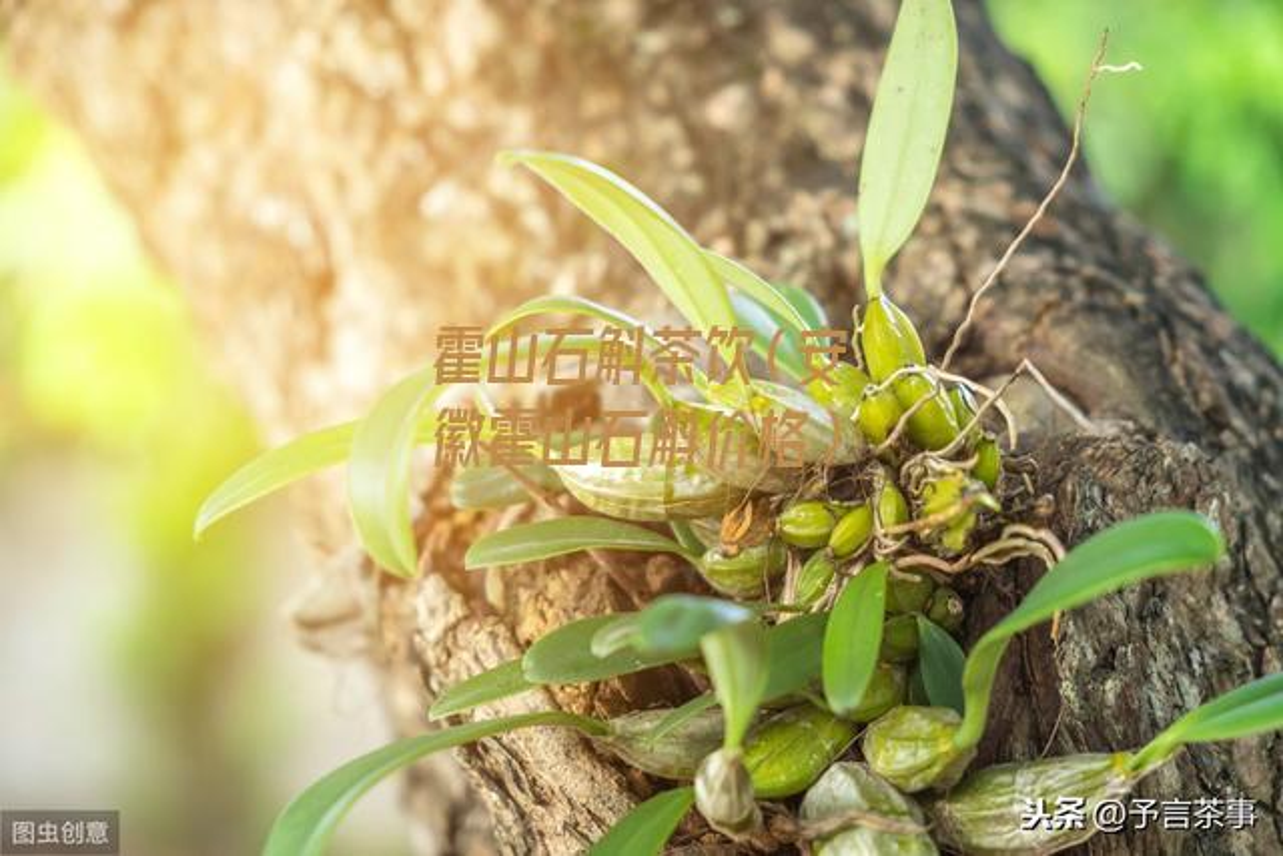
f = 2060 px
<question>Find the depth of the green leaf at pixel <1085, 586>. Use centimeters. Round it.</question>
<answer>58 cm</answer>
